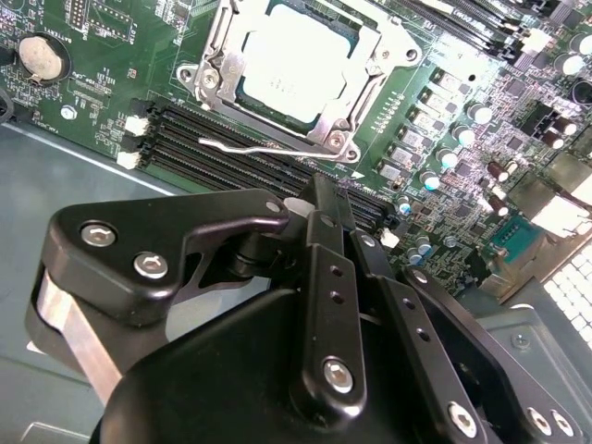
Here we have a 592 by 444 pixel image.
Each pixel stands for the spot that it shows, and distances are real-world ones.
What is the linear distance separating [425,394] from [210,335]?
4.2 centimetres

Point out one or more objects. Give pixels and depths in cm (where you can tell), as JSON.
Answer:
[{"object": "thin wire locking lever", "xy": [271, 151]}, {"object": "cpu cover", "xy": [357, 43], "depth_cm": 16.3}]

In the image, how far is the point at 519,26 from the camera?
153 millimetres

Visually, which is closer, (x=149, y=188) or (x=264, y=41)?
(x=264, y=41)

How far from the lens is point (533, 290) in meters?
0.195

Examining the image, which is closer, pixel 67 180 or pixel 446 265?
pixel 67 180

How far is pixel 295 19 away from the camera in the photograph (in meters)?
0.159

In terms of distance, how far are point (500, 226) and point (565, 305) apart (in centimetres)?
5.7

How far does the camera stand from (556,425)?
0.079 meters

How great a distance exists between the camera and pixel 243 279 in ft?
0.358

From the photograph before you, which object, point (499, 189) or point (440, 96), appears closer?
point (440, 96)

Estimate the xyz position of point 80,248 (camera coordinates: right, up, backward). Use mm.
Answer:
(-40, -5, -67)

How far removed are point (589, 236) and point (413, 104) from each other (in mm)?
107

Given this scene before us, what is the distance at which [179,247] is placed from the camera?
7.9cm

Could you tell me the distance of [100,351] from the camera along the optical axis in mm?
65

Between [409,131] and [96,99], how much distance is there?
0.534ft

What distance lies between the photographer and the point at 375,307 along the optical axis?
9.6 centimetres

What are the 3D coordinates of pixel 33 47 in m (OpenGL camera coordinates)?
(-0.125, 0.082, -0.173)
